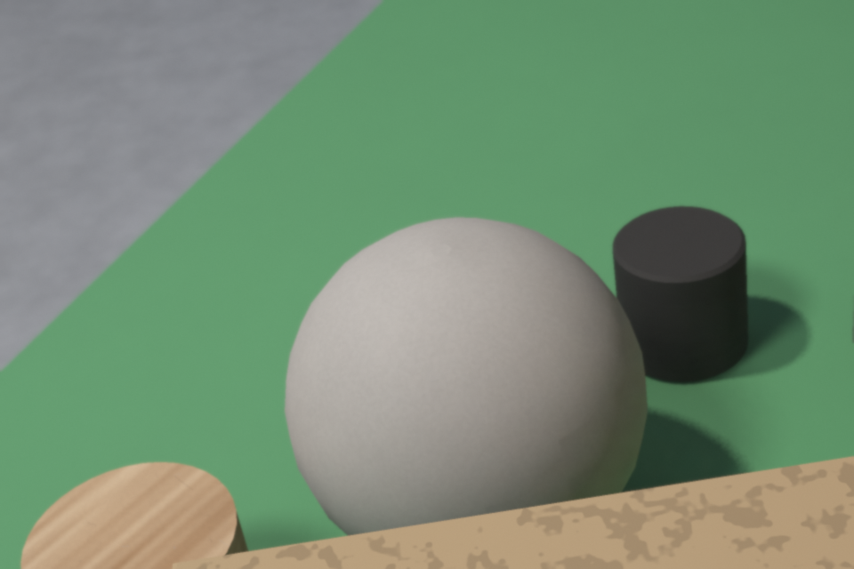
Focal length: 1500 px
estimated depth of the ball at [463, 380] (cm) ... 24.6
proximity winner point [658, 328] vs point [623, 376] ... point [623, 376]
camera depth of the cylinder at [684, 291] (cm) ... 31.0
